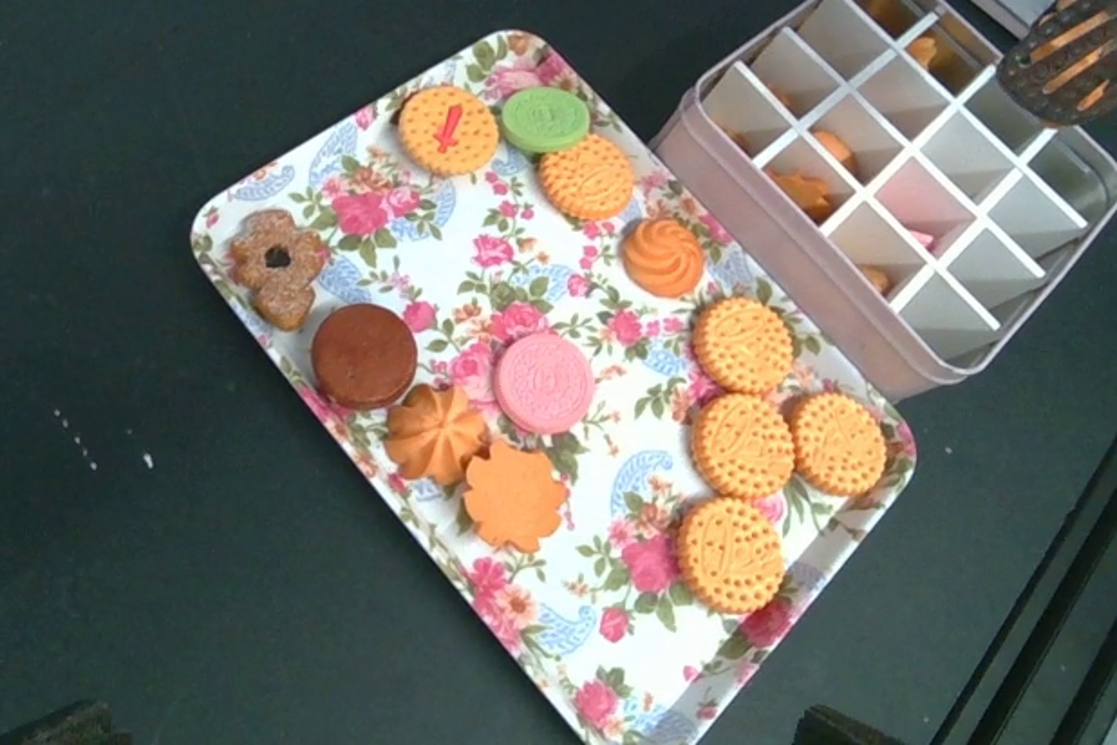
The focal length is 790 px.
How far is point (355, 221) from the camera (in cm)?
36.6
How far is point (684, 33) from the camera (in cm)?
45.3
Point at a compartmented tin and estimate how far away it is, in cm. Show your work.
Pixel: (973, 194)
Opposite edges: (759, 37), (1031, 309)
Apparent size = sqrt((1031 - 759)^2 + (309 - 37)^2) = 385 px
True size ≈ 18.6 cm
Depth = focal length * true size / apparent size = 790 * 18.6 / 385 = 38.2 cm
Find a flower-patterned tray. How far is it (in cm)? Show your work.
Pixel: (456, 248)
Opposite edges: (357, 113), (785, 632)
Apparent size = sqrt((785 - 357)^2 + (632 - 113)^2) = 673 px
True size ≈ 29.6 cm
Depth = focal length * true size / apparent size = 790 * 29.6 / 673 = 34.7 cm
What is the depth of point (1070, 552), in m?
0.38
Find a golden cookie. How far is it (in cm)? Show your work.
Pixel: (834, 427)
Opposite edges: (831, 394), (846, 496)
Apparent size = sqrt((846 - 831)^2 + (496 - 394)^2) = 103 px
True size ≈ 4.7 cm
Depth = focal length * true size / apparent size = 790 * 4.7 / 103 = 36.0 cm
